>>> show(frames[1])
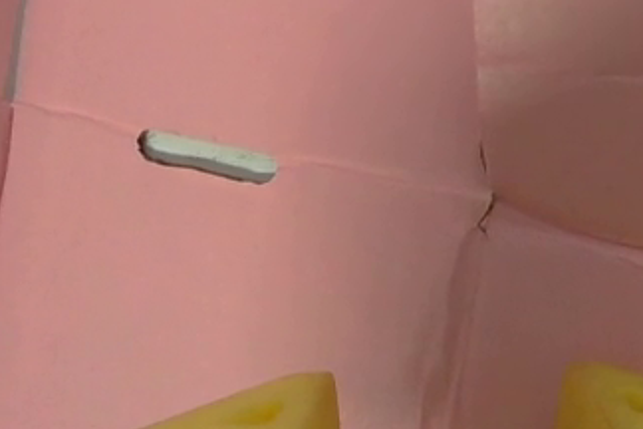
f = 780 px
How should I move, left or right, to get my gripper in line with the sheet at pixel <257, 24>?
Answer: Pretty sure it's left.
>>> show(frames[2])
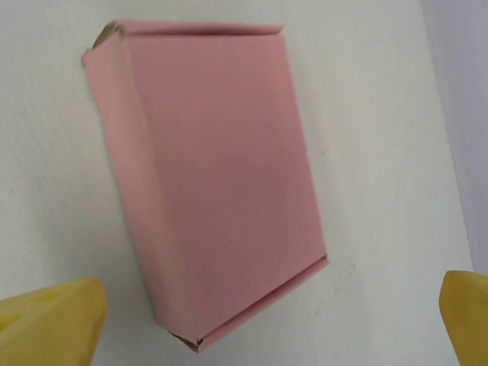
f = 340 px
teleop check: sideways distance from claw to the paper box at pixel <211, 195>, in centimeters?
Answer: 2.6 cm to the left or so.
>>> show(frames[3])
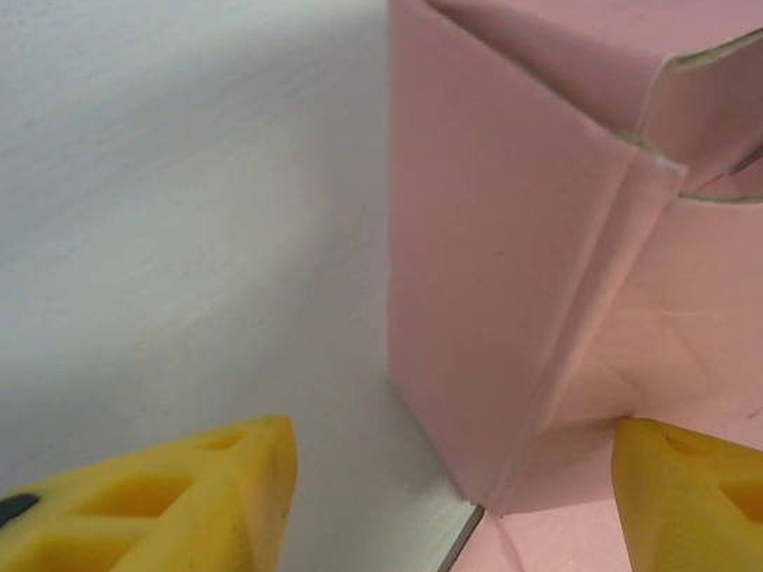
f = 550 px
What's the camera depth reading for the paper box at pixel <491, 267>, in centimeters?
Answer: Its depth is about 7.5 cm.
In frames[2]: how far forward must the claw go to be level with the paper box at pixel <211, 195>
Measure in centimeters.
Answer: 6.5 cm or so.
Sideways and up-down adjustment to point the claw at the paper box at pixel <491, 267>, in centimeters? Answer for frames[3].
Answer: Move the gripper 0.5 cm to the right and 3.5 cm up.
